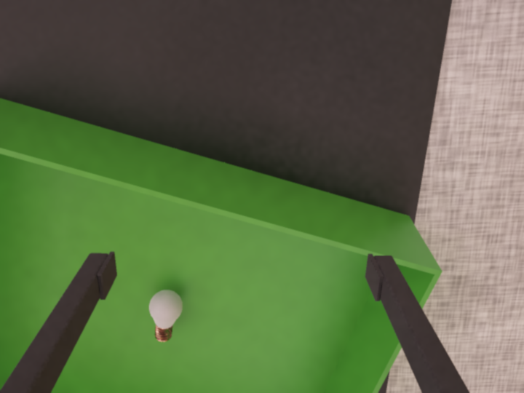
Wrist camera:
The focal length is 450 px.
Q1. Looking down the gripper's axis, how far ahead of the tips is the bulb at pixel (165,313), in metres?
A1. 0.097 metres.

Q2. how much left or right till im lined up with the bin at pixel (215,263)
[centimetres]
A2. 2.1 centimetres to the left.

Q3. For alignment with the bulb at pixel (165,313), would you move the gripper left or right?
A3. Left.

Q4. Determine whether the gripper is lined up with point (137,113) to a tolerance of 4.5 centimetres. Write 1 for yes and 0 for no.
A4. 0

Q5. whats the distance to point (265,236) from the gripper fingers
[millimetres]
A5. 125 millimetres.

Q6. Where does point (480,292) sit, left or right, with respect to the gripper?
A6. Right.

